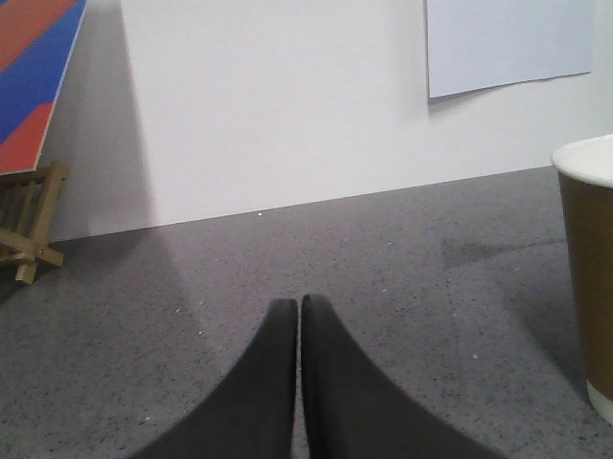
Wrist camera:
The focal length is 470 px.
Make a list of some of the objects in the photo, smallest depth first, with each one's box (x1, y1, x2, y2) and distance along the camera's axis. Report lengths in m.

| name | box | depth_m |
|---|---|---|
| brown paper cup | [553, 135, 613, 424] | 0.239 |
| red and blue board | [0, 0, 86, 174] | 0.492 |
| white paper sheet | [427, 0, 595, 98] | 0.576 |
| wooden rack | [0, 162, 68, 284] | 0.613 |

